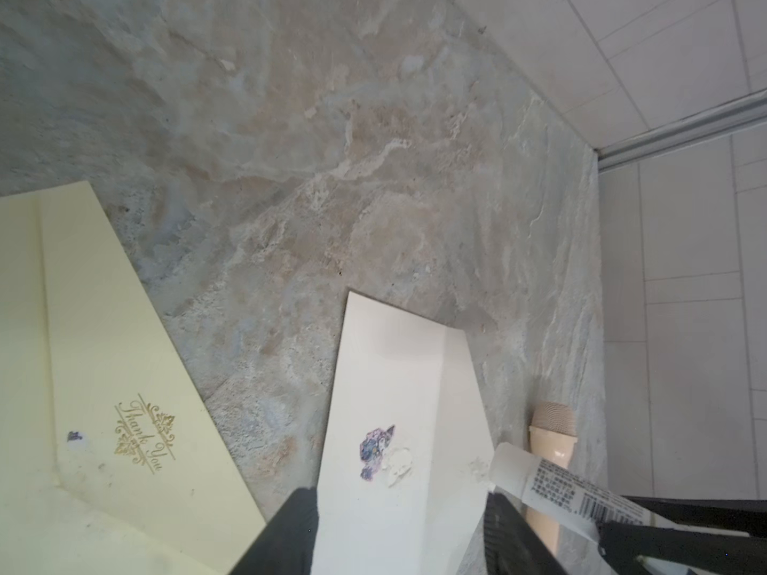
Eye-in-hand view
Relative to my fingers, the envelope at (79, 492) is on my left.
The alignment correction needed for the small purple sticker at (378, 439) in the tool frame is 2 centimetres to the left and 12 centimetres down.
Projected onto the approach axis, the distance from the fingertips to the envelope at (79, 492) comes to 4 centimetres.
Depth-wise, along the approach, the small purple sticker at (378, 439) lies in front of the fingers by 14 centimetres.
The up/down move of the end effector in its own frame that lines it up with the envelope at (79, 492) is 5 centimetres down.
